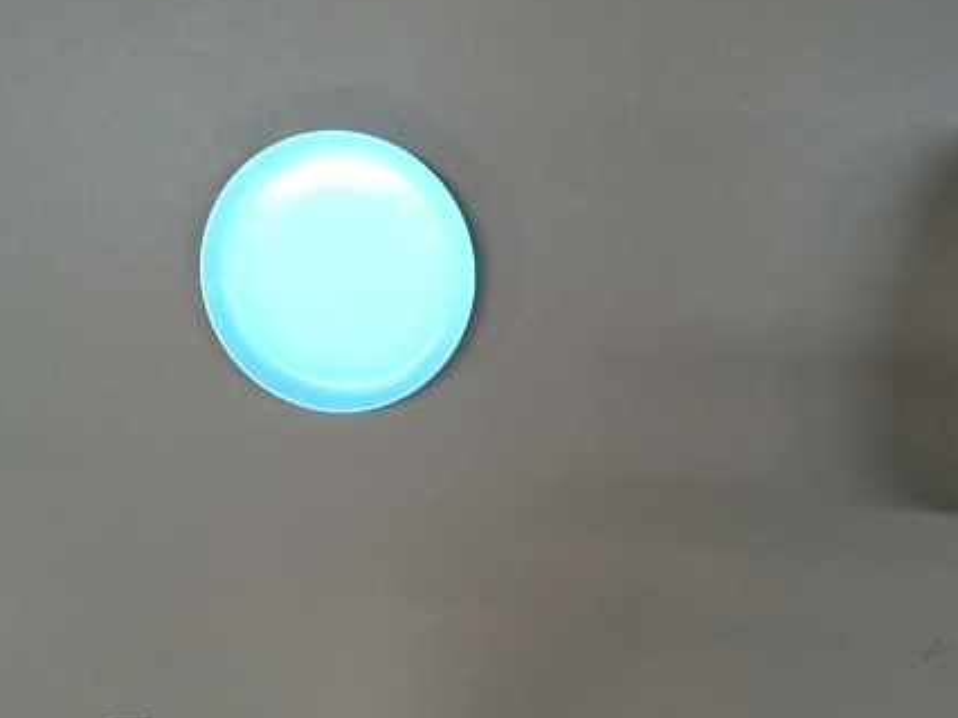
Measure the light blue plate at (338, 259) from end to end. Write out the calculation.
Real size ≈ 18.4 cm
Edges: (337, 131), (337, 410)
Size in the image = 410 − 131 = 279 px
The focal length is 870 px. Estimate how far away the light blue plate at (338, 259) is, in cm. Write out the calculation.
Distance = focal length × real size ÷ size in the image = 870 × 18.4 ÷ 279 = 57.4 cm
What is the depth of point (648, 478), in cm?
62.0
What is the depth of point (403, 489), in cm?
63.3
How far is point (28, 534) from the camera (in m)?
0.659
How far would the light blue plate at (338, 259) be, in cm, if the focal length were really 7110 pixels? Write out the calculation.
Distance = focal length × real size ÷ size in the image = 7110 × 18.4 ÷ 279 = 468.9 cm
